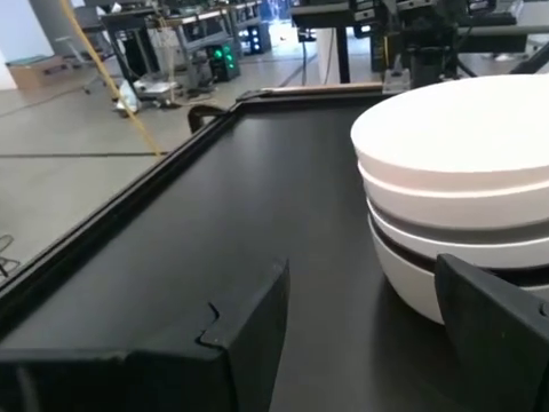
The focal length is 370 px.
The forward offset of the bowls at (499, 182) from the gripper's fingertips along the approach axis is 7 centimetres.
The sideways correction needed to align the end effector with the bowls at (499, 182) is 7 centimetres to the right.
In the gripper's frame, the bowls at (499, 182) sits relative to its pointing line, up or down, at 1 centimetre up.
